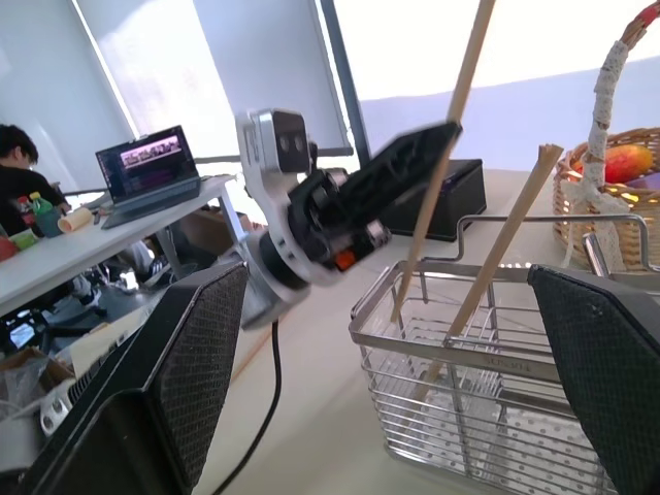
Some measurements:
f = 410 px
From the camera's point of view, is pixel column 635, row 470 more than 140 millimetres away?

No

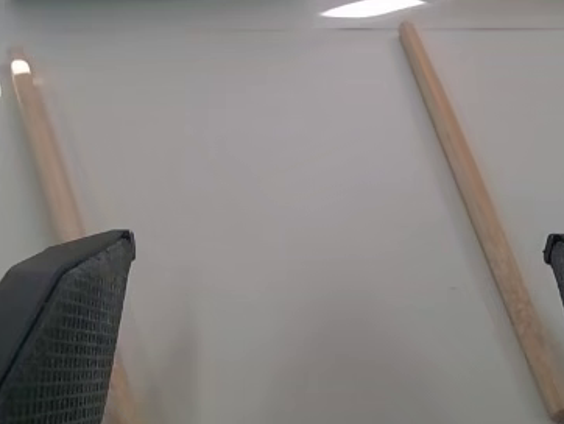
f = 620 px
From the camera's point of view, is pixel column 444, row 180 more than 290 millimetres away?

No

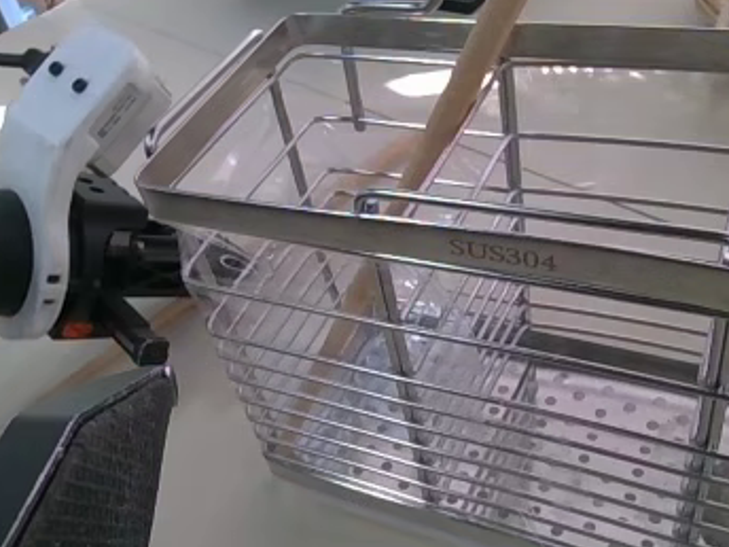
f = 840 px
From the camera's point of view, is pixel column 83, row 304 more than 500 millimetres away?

No

